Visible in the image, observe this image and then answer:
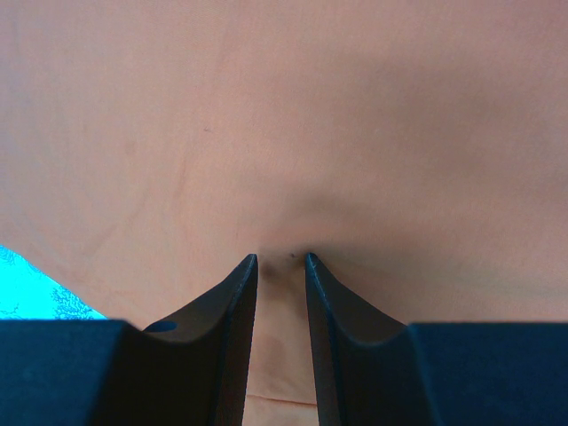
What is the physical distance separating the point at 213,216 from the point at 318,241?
0.173ft

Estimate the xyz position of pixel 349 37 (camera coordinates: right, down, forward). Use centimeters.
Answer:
(2.2, -6.1, 11.8)

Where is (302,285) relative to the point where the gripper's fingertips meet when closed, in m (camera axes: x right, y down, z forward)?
(0.009, 0.011, 0.005)

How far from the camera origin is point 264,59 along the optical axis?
0.436 ft

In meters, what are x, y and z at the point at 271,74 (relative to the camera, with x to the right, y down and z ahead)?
(-0.005, -0.055, 0.134)

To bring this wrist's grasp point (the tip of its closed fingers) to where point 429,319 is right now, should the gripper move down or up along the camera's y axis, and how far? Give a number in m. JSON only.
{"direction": "down", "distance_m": 0.021}

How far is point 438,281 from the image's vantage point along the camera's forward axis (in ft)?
0.423

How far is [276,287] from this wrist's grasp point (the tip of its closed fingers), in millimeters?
18

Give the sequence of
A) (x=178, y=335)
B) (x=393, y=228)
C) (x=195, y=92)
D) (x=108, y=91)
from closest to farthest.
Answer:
(x=178, y=335) → (x=393, y=228) → (x=195, y=92) → (x=108, y=91)

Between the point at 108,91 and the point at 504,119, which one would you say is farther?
the point at 108,91

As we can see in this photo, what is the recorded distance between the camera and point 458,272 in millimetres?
125

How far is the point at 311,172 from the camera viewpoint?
13.8 cm

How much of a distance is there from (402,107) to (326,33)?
3.7 centimetres

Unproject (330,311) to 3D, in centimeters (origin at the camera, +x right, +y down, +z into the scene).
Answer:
(1.1, 2.3, 8.6)

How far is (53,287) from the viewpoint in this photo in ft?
0.806

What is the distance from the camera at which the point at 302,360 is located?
0.545ft

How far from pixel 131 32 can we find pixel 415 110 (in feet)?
0.423

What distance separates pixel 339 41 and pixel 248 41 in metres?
0.036

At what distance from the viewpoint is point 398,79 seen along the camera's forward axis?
0.378ft

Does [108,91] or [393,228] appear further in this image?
[108,91]

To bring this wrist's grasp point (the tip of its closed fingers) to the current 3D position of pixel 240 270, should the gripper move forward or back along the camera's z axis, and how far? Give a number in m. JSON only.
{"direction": "back", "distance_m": 0.026}

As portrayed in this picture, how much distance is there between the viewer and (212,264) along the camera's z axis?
0.174 meters

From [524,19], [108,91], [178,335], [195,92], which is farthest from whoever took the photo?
[108,91]

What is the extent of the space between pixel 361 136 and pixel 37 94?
0.611 feet

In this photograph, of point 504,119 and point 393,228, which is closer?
point 504,119

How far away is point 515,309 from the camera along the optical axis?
12.0 centimetres

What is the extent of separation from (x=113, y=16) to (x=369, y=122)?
0.128 m
